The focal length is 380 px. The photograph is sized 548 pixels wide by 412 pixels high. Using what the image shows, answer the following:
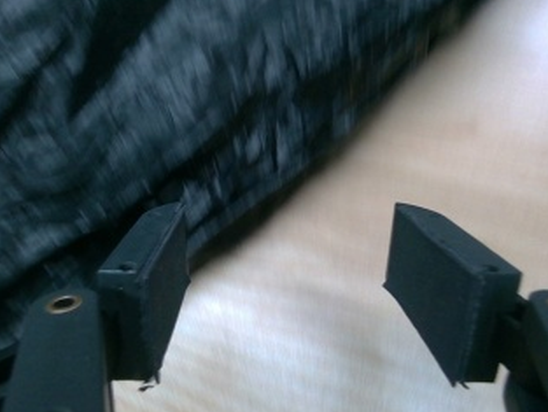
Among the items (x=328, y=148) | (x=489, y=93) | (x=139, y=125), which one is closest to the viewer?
(x=139, y=125)

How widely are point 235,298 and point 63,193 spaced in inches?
3.03

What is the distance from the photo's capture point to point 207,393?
12.3cm

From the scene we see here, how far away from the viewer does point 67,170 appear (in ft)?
0.466

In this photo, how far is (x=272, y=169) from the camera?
0.166m

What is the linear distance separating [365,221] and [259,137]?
2.24 inches

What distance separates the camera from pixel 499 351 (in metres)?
0.072

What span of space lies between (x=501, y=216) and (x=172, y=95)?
14.4cm

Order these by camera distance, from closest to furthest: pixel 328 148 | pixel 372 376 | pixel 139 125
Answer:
pixel 372 376 < pixel 139 125 < pixel 328 148

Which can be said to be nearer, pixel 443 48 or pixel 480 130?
pixel 480 130

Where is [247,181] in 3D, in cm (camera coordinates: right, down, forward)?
(-1.1, -1.1, 16.3)

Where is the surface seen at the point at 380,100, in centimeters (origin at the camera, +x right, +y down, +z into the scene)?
(5.4, -5.4, 19.7)

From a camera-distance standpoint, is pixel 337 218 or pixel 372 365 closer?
pixel 372 365

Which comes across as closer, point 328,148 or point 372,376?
point 372,376

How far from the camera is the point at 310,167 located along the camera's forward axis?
175 mm

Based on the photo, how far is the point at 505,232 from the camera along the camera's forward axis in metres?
0.157

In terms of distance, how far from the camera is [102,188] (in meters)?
0.145

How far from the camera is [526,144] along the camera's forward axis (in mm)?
182

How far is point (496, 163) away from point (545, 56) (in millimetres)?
92

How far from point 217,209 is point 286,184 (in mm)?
33

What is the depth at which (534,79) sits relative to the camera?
208mm

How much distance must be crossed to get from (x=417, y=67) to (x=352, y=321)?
0.490ft

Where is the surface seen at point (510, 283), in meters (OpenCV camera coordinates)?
(0.042, 0.014, 0.070)
